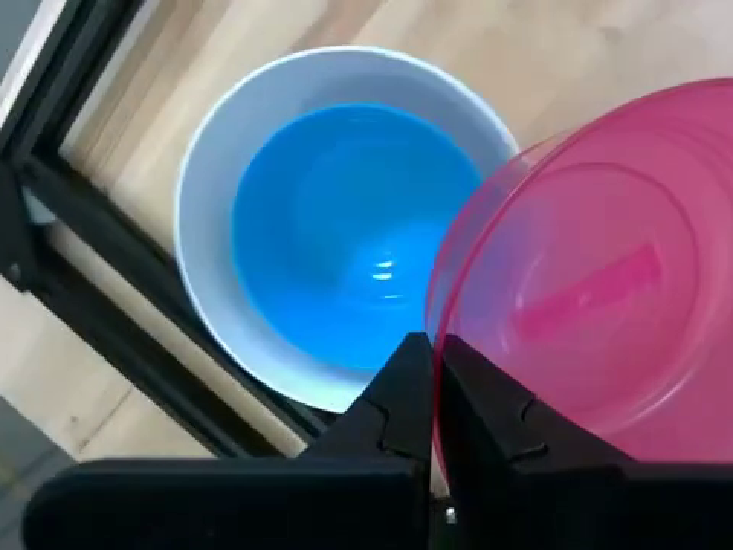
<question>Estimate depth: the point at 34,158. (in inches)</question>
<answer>10.9</answer>
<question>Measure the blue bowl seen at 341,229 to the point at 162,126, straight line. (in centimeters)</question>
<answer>11.4</answer>
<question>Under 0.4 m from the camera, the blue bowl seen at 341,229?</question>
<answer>yes</answer>
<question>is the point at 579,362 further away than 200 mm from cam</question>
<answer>no</answer>
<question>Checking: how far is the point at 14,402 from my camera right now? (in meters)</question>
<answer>0.364</answer>
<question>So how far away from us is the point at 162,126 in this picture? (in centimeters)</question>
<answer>27.2</answer>
